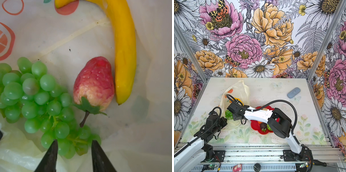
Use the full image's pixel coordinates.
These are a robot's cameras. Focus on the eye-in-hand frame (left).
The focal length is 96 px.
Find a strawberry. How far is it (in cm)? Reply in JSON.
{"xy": [94, 85], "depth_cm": 10.8}
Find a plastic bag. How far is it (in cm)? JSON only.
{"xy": [58, 37], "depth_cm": 16.7}
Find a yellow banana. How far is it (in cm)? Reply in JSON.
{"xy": [124, 56], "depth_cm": 12.4}
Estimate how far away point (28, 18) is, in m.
0.180
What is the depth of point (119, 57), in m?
0.127
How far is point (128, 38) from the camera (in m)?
0.125
